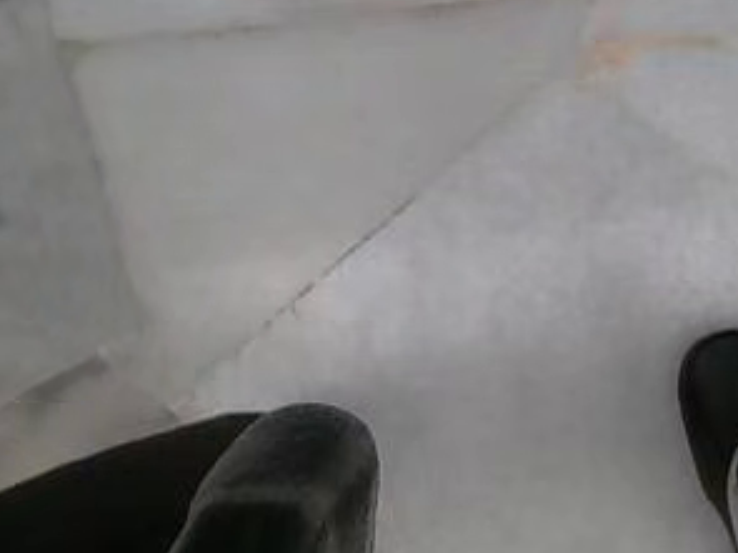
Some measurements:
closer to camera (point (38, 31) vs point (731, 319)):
Point (731, 319).
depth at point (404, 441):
654 millimetres.
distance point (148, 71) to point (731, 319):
404 millimetres.
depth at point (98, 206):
706 millimetres.
